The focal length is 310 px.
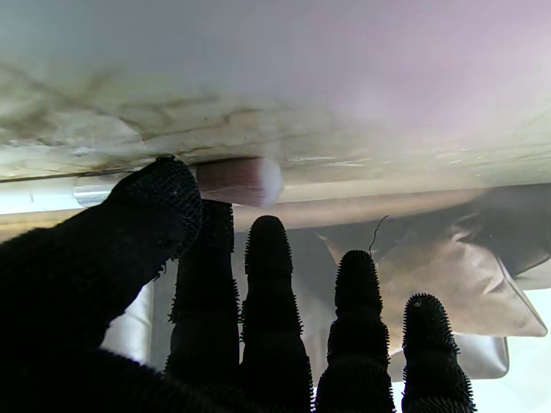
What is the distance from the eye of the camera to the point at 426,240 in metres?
0.367

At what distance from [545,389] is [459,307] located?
125mm

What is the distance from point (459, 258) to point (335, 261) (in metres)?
0.145

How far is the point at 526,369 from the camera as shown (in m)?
0.331

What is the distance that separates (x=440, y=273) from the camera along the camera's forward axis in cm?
35.8

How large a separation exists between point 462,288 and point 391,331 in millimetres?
96

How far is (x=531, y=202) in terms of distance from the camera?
1.186 ft

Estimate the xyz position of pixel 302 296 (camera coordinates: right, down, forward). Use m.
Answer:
(0.032, 0.108, 0.370)

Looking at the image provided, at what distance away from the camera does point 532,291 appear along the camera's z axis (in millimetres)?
344

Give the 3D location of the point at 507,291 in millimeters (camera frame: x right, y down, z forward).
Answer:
(267, 97, 347)

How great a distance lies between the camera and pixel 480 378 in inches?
13.15

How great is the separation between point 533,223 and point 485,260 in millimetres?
72

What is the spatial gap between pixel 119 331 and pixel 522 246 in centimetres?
49.4

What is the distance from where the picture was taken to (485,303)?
347 millimetres

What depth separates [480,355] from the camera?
1.109ft

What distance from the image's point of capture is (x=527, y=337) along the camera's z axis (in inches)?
13.26

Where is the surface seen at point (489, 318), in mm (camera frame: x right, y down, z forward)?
(244, 127, 344)

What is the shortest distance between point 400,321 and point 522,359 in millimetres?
139
